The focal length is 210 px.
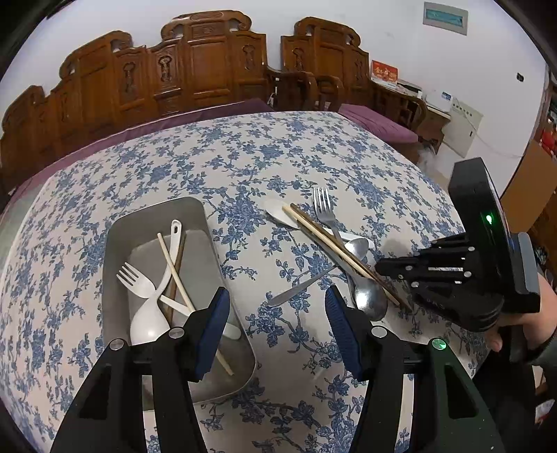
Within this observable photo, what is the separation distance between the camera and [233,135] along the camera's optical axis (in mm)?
474

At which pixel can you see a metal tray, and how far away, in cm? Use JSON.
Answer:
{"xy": [115, 244], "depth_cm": 19.7}

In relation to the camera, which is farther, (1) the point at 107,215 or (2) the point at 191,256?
(1) the point at 107,215

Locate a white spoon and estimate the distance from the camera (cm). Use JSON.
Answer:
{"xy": [153, 314], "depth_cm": 16.6}

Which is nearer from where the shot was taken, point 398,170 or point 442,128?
point 398,170

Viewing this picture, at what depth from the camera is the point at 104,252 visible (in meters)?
0.170

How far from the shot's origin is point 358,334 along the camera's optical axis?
0.073m

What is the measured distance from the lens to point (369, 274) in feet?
0.738

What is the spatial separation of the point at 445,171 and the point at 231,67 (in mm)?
1769

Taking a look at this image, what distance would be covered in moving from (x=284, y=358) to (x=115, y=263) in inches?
8.06

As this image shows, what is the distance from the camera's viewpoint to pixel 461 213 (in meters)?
0.095

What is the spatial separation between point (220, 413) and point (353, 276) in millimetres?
198

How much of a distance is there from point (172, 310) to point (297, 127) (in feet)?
1.739

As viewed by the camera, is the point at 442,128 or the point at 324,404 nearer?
the point at 324,404

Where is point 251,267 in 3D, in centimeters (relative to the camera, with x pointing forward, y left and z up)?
(23.9, 3.0, -3.4)

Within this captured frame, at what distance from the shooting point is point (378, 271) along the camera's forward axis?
0.220 metres

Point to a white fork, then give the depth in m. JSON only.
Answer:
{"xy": [134, 279], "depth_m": 0.195}

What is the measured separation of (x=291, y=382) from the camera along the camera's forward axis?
0.526 ft

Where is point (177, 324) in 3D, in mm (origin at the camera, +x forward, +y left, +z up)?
(185, 100, -87)

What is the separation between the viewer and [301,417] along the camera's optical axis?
137 mm
